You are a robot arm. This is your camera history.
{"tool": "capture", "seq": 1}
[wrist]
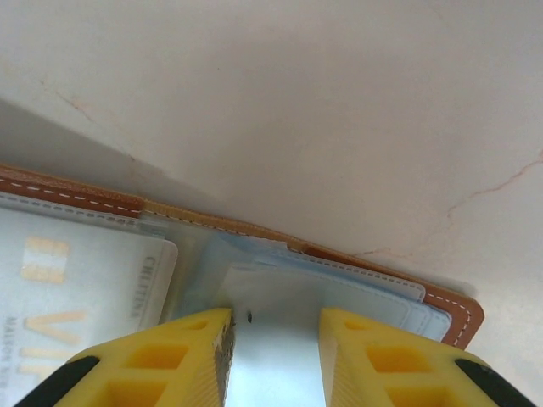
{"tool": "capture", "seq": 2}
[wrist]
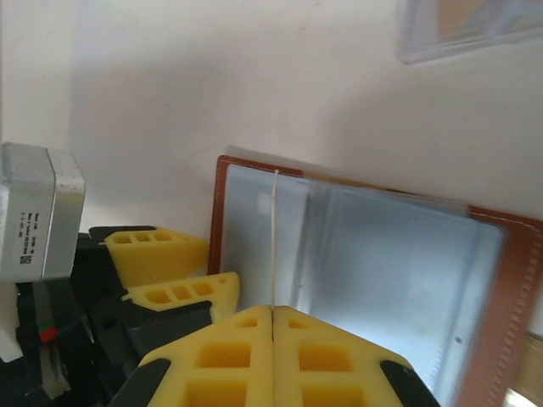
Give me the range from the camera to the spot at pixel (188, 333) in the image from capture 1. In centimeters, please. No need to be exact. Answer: I'd say 7 cm.
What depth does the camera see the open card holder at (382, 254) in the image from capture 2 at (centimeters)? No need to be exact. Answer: Depth: 14 cm.
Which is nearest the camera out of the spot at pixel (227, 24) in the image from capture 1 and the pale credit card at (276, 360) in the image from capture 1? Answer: The nearer one is the spot at pixel (227, 24) in the image from capture 1.
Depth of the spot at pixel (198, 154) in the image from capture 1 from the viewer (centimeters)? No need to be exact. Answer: Close to 8 cm.
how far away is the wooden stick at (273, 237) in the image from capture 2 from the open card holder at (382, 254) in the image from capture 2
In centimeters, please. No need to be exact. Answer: It comes to 6 cm.
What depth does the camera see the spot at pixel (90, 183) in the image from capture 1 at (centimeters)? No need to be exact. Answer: It's 8 cm away.
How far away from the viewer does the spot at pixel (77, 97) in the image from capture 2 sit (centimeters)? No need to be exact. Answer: Estimated at 34 cm.
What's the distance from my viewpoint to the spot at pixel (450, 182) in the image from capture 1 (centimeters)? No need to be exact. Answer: Around 9 cm.
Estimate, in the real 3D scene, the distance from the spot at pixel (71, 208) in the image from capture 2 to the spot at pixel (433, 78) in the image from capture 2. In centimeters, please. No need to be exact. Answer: I get 15 cm.
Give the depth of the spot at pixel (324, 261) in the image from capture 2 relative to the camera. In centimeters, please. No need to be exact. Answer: I'd estimate 16 cm.
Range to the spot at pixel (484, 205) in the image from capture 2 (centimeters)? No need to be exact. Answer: Looks like 12 cm.
